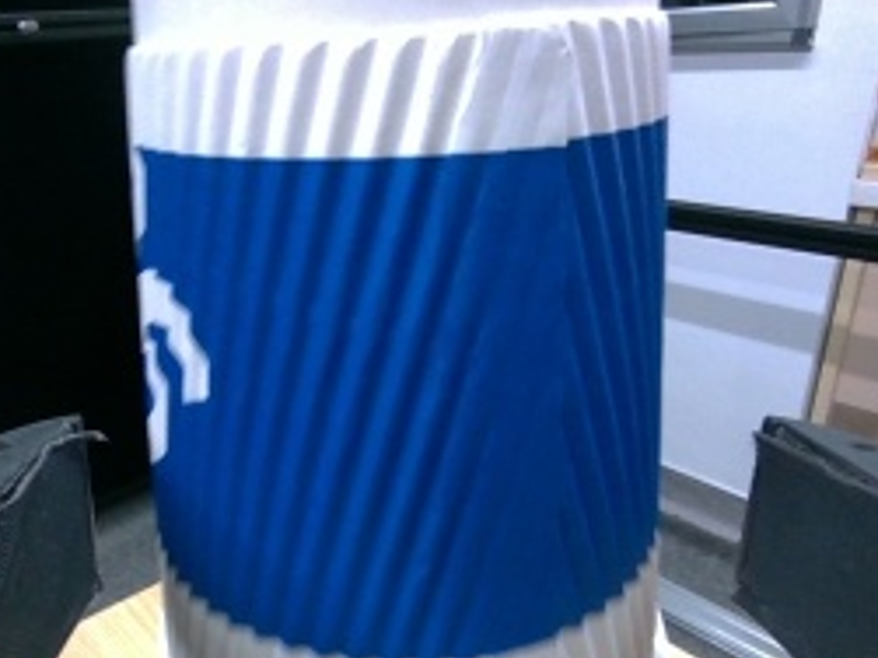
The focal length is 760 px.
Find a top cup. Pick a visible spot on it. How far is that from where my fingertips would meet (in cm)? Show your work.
Where the fingertips would meet: pixel (411, 460), depth ≈ 11.2 cm
Top cup: pixel (400, 404), depth ≈ 7.4 cm
Forward = object depth - fingertip depth = 7.4 - 11.2 = -3.8 cm
Right of the fingertips ≈ -0.4 cm
Down from the fingertips ≈ -0.8 cm
Distance = √(forward² + right² + down²) = √((-3.8)² + (-0.4)² + (-0.8)²) = 3.9 cm
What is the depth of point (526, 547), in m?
0.080
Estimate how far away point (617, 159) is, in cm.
7.3
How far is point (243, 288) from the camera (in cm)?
7.5
